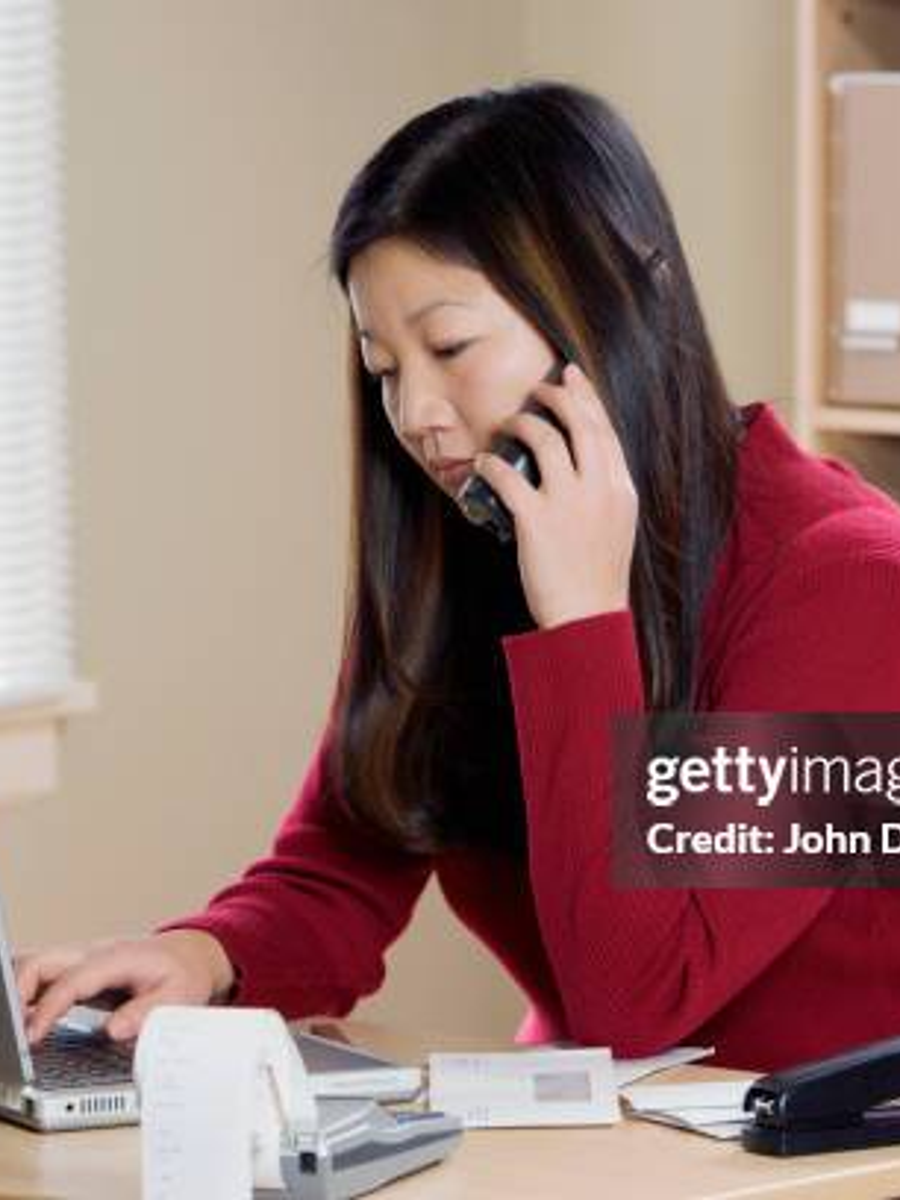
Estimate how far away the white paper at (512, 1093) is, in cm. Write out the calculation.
Endpoints: (425, 1092), (619, 1089)
Physical size ≈ 13.2 cm
Size in the image = √((619 - 425)² + (1092 - 1089)²) = 194 px
Focal length ≈ 4400 px
Depth = focal length · physical size / size in the image = 4400 · 13.2 / 194 = 299.4 cm
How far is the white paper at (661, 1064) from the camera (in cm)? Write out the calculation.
Endpoints: (615, 1082), (711, 1050)
Physical size ≈ 7.2 cm
Size in the image = √((711 - 615)² + (1082 - 1050)²) = 101 px
Depth = focal length · physical size / size in the image = 4400 · 7.2 / 101 = 313.7 cm
